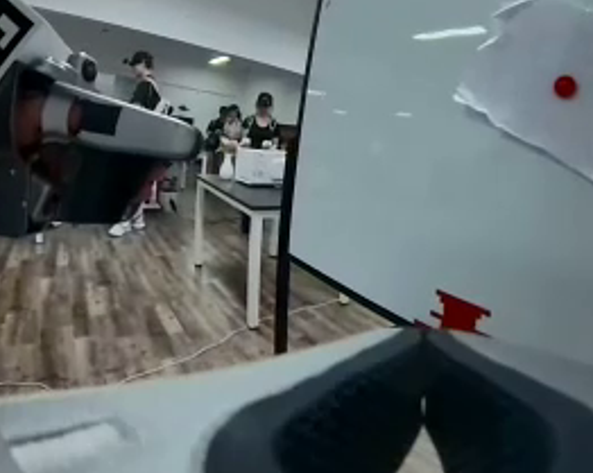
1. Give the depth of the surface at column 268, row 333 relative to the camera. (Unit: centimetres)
The surface at column 268, row 333 sits about 221 centimetres away.
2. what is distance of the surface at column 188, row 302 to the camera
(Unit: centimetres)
Its depth is about 254 centimetres.
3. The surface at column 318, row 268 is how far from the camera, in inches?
34 inches from the camera.
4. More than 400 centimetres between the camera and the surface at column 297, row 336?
no
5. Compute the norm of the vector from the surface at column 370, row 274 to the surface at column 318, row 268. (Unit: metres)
Estimated: 0.19 metres.
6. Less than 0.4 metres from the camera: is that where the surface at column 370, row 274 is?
no
